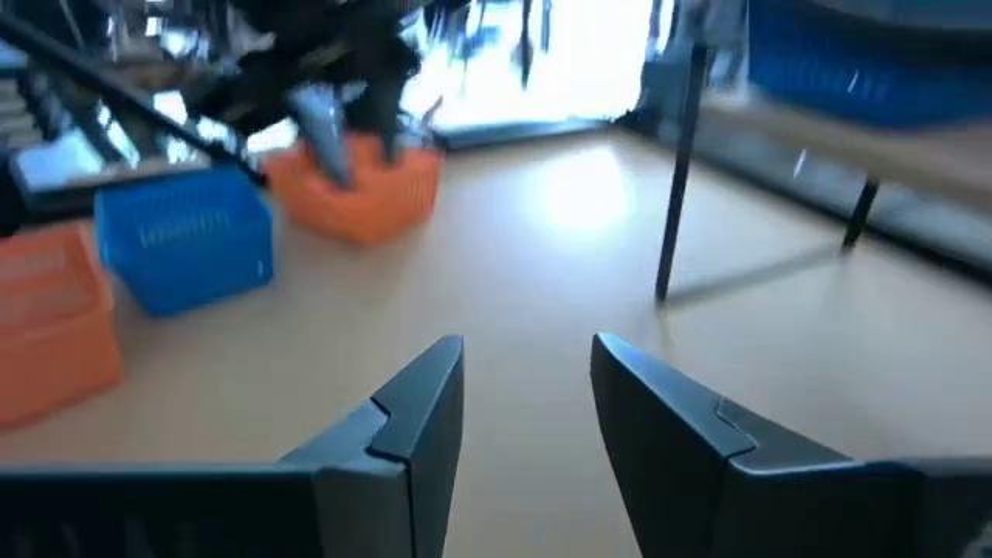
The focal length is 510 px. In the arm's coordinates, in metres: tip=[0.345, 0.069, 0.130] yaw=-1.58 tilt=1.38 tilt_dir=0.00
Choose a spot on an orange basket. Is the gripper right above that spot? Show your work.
Orange basket: pixel (59, 357)
Where the gripper would land: below the picture
Offset right in the picture ≈ -0.262 m
Offset up in the picture ≈ 0.138 m
Picture right, in the arm's axes = (cos(yaw), sin(yaw)) = (cos(-1.58), sin(-1.58)) = (-0.009, -1.000)
Picture up, in the arm's axes = (-sin(yaw), cos(yaw)) = (1.000, -0.009)
Move = offset right * picture right + offset up * picture up = -0.262 * (-0.009, -1.000) + 0.138 * (1.000, -0.009) = (0.140, 0.261) m
Goal = tip + move = (0.345, 0.069) + (0.140, 0.261) = (0.485, 0.330) m
Length of the move = sqrt(0.140^2 + 0.261^2) = 0.296 m
Lined up (within 0.02 m)? 0.296 >= 0.02, so no
